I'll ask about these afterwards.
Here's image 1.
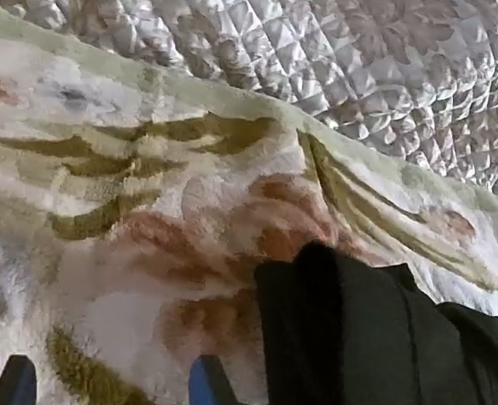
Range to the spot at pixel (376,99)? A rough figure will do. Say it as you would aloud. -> fifty-five centimetres
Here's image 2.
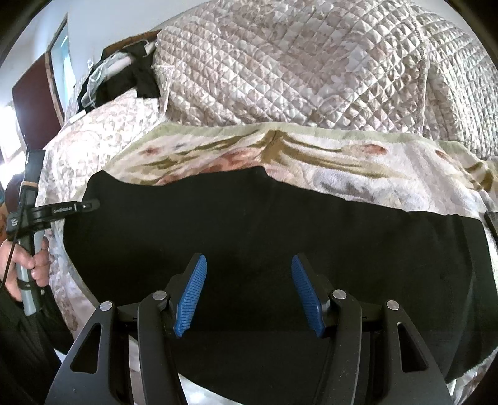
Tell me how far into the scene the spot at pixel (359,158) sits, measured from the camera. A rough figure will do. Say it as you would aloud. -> twenty-eight centimetres
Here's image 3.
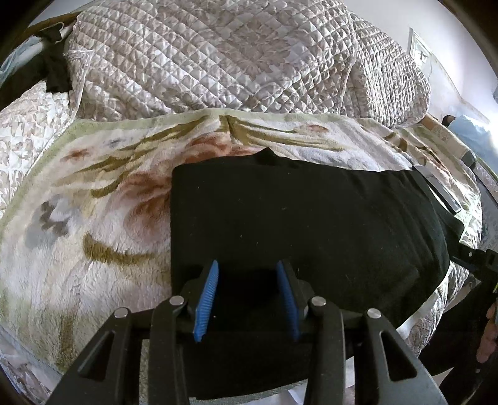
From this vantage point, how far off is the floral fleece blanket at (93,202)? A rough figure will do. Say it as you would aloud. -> seventeen centimetres
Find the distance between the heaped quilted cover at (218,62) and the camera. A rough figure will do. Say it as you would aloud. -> thirty-seven centimetres
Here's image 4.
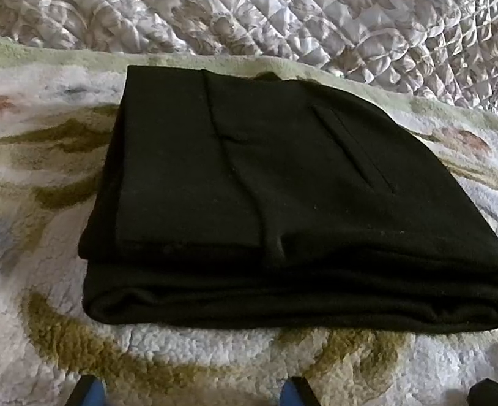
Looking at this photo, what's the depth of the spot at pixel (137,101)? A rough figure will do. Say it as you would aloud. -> twenty centimetres
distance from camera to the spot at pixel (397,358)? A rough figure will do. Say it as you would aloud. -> thirteen centimetres
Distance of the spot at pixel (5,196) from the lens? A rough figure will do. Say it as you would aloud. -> seventeen centimetres
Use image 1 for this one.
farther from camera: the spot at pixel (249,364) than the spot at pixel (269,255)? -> nope
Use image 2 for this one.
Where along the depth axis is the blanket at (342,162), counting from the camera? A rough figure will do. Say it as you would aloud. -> twenty-seven centimetres
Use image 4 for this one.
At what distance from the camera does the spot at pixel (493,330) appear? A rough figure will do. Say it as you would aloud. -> sixteen centimetres
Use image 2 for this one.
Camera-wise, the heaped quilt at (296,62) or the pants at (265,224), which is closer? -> the pants
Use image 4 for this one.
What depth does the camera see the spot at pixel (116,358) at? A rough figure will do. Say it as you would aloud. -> eleven centimetres
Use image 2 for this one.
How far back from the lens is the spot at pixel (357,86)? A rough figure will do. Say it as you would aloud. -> thirty-two centimetres
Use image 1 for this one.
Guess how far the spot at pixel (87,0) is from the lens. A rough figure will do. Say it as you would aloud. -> forty-three centimetres
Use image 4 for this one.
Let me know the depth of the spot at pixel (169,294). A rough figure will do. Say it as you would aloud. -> thirteen centimetres
